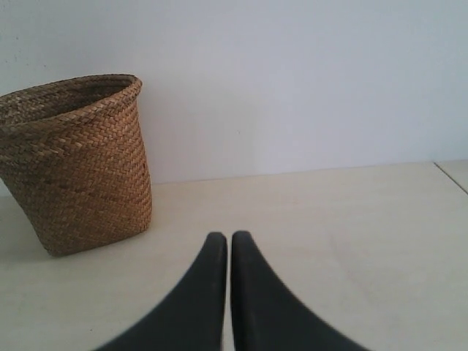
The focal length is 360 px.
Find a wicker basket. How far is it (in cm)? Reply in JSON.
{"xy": [77, 164], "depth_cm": 50.4}
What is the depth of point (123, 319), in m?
0.458
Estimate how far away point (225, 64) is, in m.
0.652
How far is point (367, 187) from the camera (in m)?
0.677
